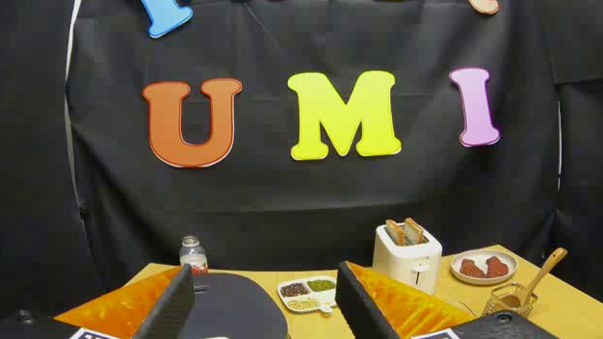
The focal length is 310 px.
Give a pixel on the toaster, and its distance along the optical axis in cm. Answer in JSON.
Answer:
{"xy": [406, 255], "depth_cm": 57.4}

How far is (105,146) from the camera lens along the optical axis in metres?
0.807

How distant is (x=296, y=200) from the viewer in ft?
2.877

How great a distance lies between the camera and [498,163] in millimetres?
837

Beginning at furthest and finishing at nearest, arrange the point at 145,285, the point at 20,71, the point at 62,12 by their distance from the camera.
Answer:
the point at 62,12 → the point at 20,71 → the point at 145,285

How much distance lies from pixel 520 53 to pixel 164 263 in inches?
56.23

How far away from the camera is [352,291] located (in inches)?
4.71

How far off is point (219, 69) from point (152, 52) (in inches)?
9.24

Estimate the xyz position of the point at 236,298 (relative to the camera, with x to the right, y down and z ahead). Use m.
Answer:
(-0.095, 0.228, 0.430)

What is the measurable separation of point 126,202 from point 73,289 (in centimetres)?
40.3

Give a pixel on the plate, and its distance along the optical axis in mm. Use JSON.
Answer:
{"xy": [484, 266], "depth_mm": 671}

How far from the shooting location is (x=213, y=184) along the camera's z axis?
0.861 m

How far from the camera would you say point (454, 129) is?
0.849m

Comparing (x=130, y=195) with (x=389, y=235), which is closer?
(x=389, y=235)

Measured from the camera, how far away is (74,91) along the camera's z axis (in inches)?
29.98

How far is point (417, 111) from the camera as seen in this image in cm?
86.1

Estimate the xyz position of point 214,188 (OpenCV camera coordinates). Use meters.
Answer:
(-0.250, 0.065, 0.862)

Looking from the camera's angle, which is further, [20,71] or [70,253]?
[70,253]

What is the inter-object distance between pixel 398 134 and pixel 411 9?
0.476 metres
